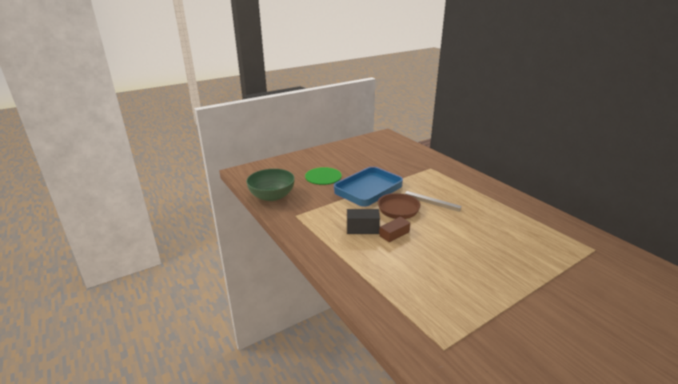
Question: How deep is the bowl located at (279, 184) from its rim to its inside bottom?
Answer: 4.1 centimeters

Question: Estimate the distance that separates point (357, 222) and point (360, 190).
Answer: 17.8 centimeters

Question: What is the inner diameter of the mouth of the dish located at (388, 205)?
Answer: 8.7 centimeters

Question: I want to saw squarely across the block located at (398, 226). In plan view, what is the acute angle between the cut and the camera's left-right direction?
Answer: 52 degrees

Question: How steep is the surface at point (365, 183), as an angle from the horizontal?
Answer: 0 degrees

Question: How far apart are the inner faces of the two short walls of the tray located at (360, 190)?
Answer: 14.3 centimeters

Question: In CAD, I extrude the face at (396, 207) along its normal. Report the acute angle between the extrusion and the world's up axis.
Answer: 0 degrees

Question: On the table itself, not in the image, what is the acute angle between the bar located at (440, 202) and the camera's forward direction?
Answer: 58 degrees

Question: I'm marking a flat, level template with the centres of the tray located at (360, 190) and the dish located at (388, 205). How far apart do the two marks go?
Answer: 11.3 centimeters

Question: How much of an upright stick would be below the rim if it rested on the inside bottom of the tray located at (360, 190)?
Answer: 1.6 centimeters

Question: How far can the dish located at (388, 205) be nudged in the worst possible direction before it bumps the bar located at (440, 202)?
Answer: 1.3 centimeters

